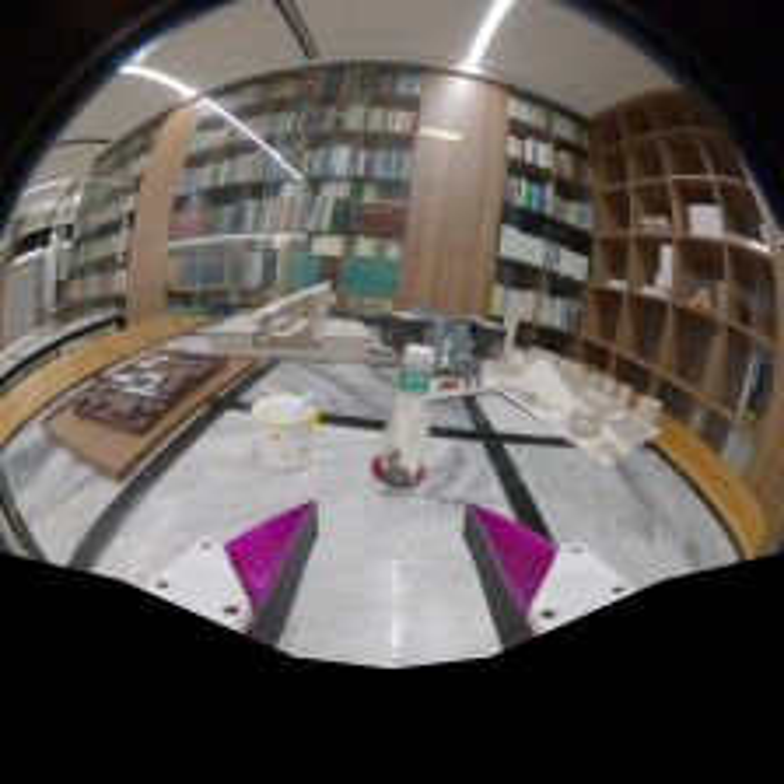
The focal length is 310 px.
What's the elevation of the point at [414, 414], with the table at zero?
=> It's 12.5 centimetres up.
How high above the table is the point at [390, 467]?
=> It's 3.8 centimetres up.
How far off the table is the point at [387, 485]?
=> Its height is 0.0 centimetres.
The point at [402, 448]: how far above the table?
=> Its height is 7.3 centimetres.
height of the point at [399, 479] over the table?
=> It's 1.9 centimetres up.
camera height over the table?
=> It's 30.2 centimetres up.
